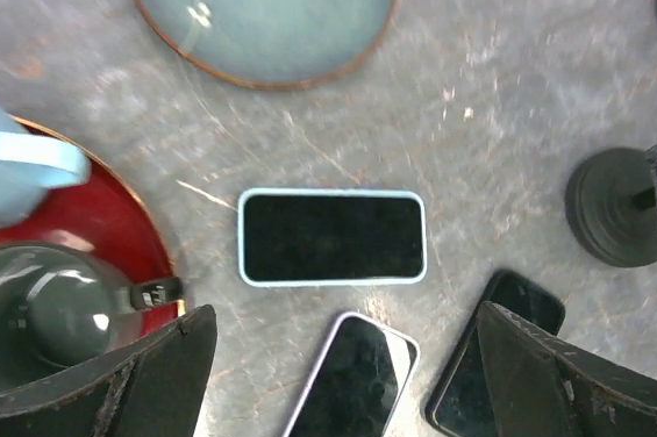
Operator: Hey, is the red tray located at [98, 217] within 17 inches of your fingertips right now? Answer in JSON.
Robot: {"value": true}
